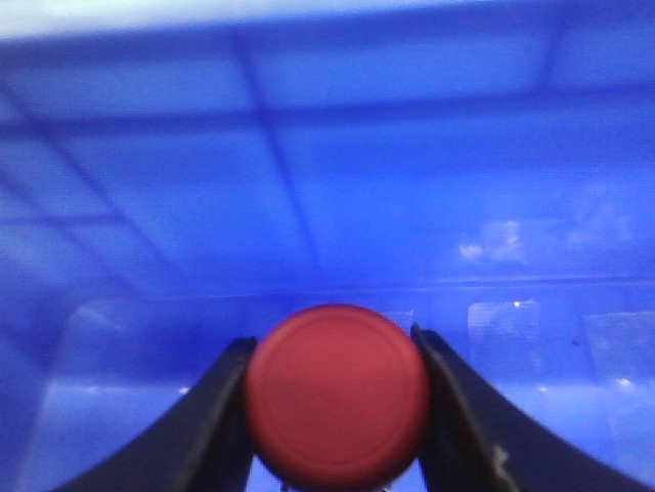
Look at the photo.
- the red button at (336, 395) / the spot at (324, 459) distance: 12 millimeters.
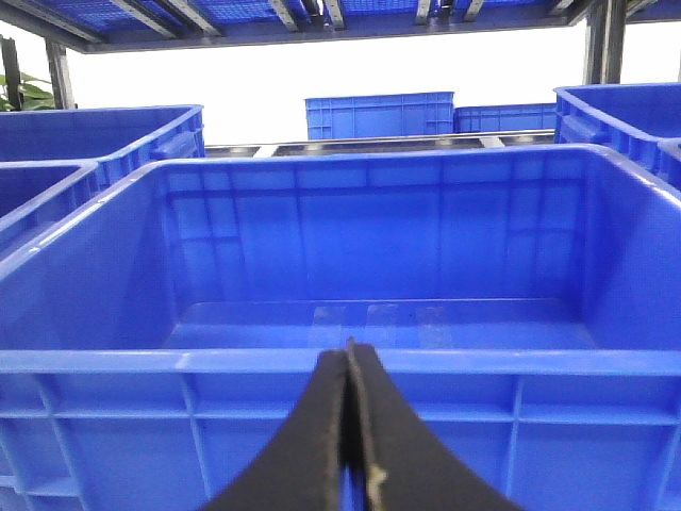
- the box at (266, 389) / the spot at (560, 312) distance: 387 millimeters.
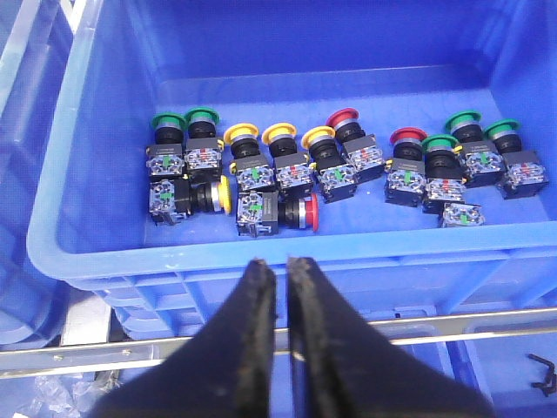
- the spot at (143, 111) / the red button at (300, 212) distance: 196 millimeters.
